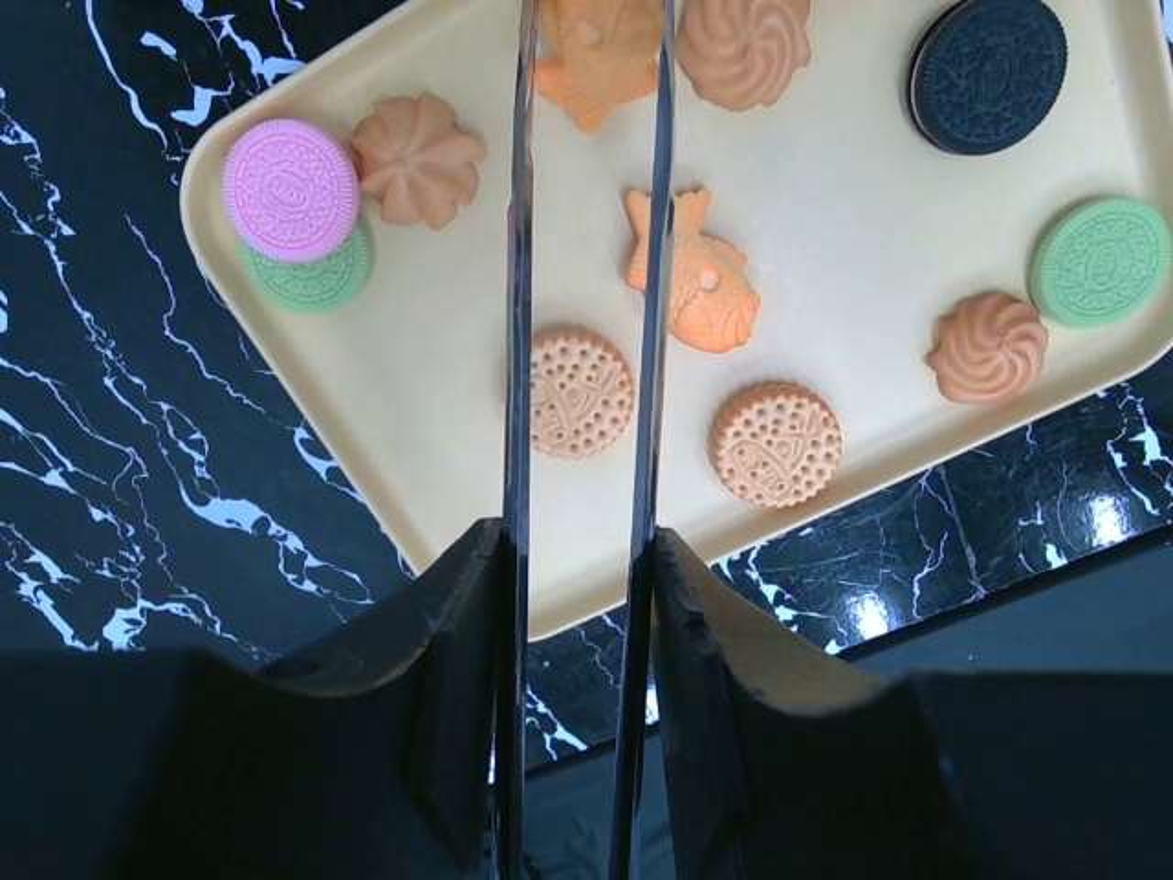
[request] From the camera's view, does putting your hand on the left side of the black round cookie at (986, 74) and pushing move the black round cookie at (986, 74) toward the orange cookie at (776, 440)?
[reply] no
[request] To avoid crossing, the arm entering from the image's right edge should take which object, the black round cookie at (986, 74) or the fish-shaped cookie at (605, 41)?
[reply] the black round cookie
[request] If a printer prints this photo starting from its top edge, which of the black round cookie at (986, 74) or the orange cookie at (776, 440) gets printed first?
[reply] the black round cookie
